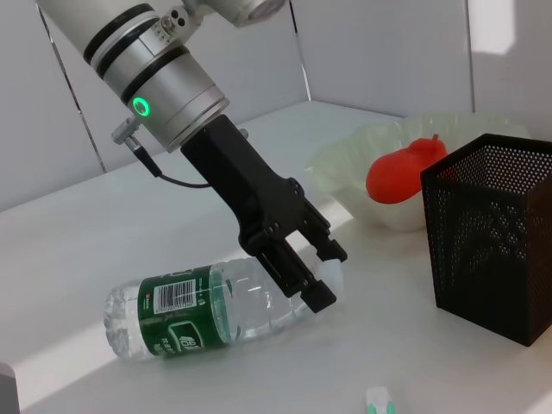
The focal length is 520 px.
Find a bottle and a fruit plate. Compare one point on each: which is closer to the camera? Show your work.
Bottle: at (222, 304), depth ≈ 37.1 cm
Fruit plate: at (338, 168), depth ≈ 57.9 cm
Compare the depths: 37.1 < 57.9
Answer: bottle
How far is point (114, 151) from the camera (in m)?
0.862
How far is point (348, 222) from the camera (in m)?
0.528
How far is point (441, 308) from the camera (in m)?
0.381
